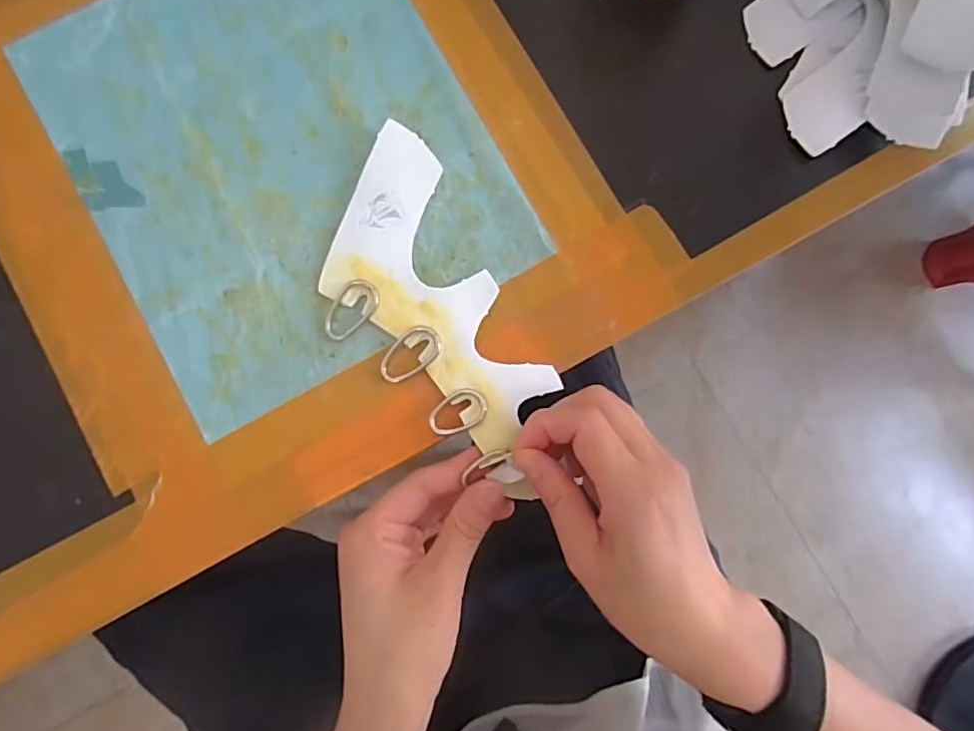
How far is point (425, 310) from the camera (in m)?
0.283
